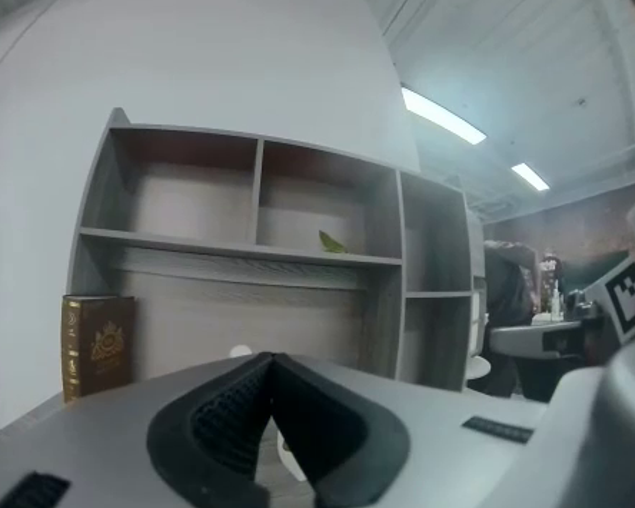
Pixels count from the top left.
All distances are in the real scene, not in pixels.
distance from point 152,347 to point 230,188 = 0.40 m
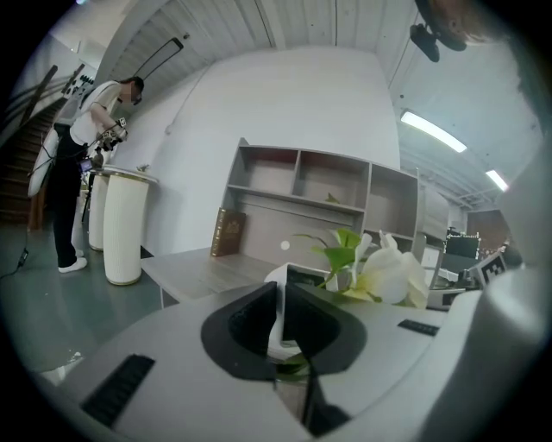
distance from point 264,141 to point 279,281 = 0.81 m
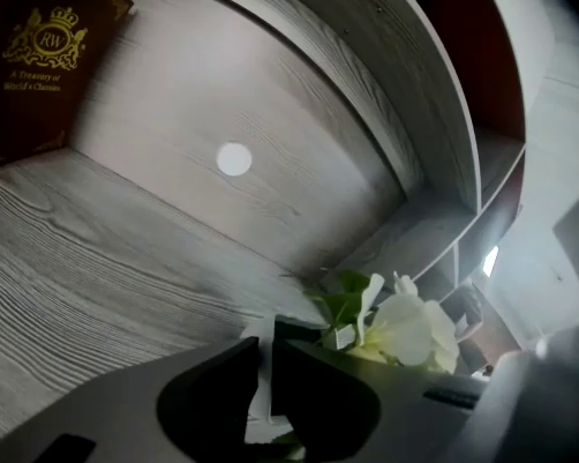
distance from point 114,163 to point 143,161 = 0.05 m
